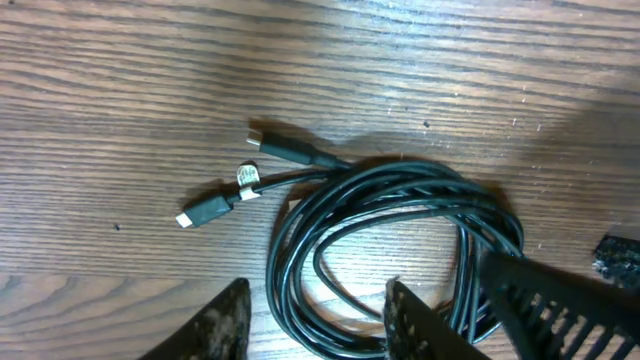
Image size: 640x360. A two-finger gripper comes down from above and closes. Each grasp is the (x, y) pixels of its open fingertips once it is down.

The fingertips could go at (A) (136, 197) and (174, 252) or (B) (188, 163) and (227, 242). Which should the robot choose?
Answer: B

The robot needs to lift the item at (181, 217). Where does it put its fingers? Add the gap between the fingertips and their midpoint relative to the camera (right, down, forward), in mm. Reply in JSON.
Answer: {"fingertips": [[207, 170], [239, 227]], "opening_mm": 34, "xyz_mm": [-48, 10, 160]}

